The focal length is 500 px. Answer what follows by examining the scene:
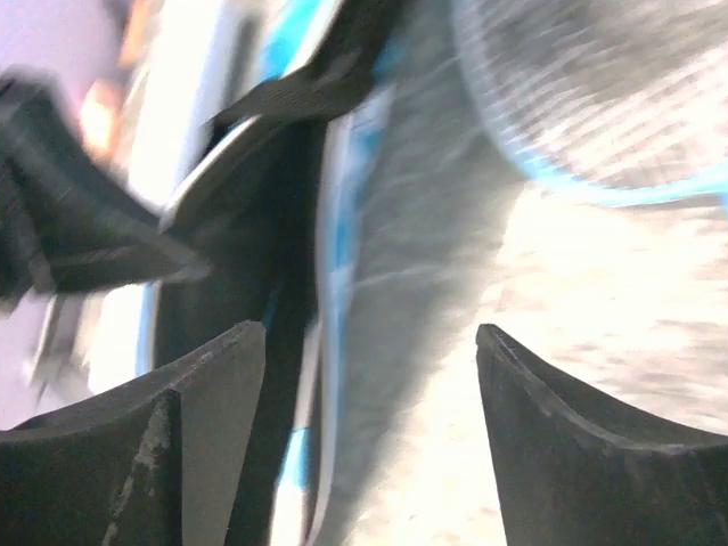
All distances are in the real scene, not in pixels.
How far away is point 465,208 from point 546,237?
6.1 cm

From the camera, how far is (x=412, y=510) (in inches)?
14.73

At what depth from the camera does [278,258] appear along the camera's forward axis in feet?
1.050

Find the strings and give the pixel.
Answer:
[670,90]

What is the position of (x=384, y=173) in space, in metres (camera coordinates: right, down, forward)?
(0.017, -0.078, 0.387)

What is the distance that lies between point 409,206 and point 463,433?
0.171 metres

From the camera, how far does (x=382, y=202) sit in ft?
1.274

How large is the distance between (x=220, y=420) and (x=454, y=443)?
0.278 metres

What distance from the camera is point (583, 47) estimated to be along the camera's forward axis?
302 mm

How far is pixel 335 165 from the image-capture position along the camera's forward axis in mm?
250

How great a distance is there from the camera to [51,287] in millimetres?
258

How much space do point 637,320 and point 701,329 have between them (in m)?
0.033

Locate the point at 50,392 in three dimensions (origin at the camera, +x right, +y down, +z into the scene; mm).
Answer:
(-431, 165, 698)

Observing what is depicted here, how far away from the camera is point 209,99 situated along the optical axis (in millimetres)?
474

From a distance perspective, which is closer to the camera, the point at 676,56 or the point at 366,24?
the point at 366,24

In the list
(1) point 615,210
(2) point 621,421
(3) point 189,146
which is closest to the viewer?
(2) point 621,421

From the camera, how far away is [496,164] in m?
0.335

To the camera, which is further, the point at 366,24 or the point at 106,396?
the point at 366,24
